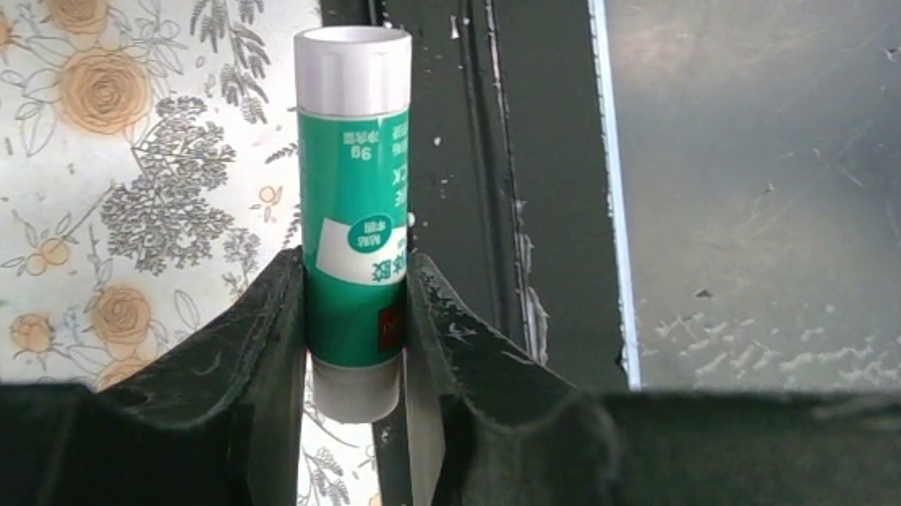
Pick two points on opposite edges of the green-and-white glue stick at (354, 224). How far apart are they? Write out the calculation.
Actual span ≈ 1.9 cm
Edges: (302, 224), (407, 224)
Span in the image = 407 − 302 = 105 px
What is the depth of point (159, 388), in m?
0.076
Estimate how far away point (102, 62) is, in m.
0.325
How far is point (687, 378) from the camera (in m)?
0.413
